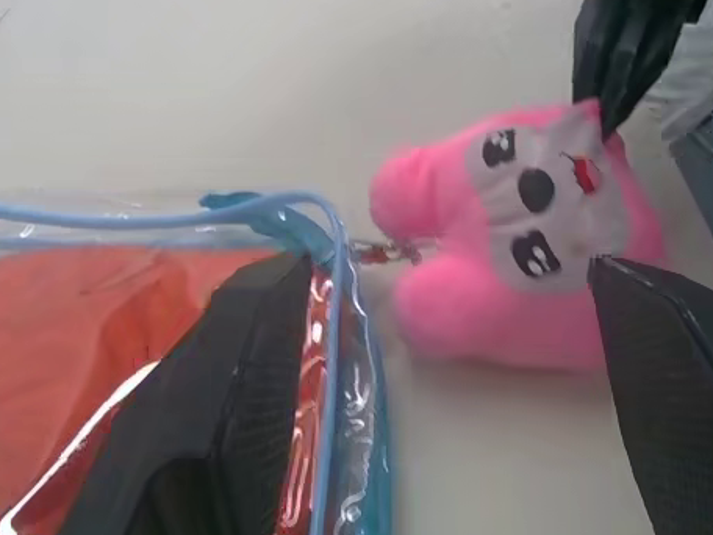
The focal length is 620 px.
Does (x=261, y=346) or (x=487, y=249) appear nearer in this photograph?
(x=261, y=346)

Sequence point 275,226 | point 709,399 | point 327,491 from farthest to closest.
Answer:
point 275,226, point 327,491, point 709,399

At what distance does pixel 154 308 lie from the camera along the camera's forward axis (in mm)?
226

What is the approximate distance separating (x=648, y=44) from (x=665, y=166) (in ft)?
0.347

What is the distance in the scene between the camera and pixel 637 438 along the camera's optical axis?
0.269 feet

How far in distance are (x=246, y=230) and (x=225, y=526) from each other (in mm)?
202

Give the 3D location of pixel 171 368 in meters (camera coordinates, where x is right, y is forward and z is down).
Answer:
(-0.020, 0.069, 0.011)

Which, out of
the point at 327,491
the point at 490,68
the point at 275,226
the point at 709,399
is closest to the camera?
the point at 709,399

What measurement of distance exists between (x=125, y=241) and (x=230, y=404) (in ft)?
0.709

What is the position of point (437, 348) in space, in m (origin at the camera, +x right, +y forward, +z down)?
(0.029, 0.218, 0.028)

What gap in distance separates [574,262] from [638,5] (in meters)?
0.092

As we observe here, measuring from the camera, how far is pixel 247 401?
0.068m

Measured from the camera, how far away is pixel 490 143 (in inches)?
8.32

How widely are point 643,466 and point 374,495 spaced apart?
12.3cm

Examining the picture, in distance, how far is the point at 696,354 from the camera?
66mm

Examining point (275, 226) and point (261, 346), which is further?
point (275, 226)

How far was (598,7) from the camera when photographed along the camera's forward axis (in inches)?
8.06

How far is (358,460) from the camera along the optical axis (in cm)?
19.5

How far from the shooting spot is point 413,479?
207mm

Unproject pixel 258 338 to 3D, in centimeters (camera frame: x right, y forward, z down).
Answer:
(-1.1, 7.3, 0.8)

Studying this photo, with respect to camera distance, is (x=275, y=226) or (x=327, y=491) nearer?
(x=327, y=491)

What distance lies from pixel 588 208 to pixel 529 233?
21 mm

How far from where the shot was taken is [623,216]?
0.195 m
